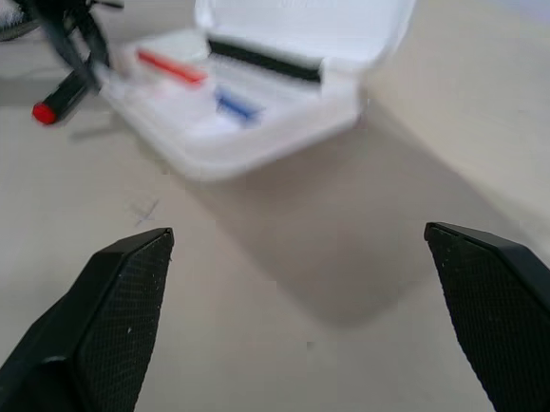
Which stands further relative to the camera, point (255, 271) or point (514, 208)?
point (514, 208)

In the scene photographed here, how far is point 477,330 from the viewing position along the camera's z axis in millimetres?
79

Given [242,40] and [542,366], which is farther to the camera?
[242,40]

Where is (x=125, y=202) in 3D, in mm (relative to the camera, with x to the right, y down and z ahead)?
(-92, -2, 232)

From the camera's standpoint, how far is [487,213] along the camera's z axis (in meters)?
0.249

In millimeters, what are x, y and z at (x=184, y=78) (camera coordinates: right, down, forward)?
(-67, -94, 276)

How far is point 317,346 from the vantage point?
0.553ft

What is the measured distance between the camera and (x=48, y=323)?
0.196 ft

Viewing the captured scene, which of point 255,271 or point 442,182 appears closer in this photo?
point 255,271

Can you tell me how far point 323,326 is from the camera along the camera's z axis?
0.580 ft

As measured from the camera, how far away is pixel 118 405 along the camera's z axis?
0.066 metres

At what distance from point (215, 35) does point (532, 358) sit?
0.889ft

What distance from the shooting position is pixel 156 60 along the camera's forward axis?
0.290m

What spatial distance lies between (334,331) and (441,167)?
171mm

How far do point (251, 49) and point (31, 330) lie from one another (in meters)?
0.223

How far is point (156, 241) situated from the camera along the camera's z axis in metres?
0.090

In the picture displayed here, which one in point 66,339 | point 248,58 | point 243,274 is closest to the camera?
point 66,339

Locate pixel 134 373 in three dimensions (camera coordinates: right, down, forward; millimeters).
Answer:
(-28, 33, 73)

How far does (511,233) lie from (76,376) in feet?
0.833

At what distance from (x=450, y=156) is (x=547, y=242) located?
95mm

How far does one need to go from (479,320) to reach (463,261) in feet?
0.044

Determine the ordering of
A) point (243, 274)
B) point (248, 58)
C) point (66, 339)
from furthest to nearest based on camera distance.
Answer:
1. point (248, 58)
2. point (243, 274)
3. point (66, 339)

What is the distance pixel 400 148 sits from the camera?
0.975 feet
